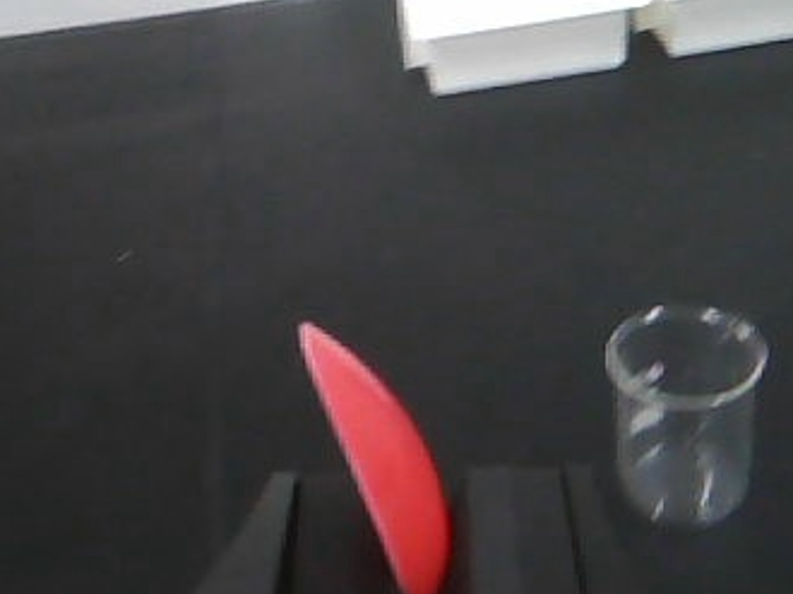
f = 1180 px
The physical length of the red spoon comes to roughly 25 millimetres.
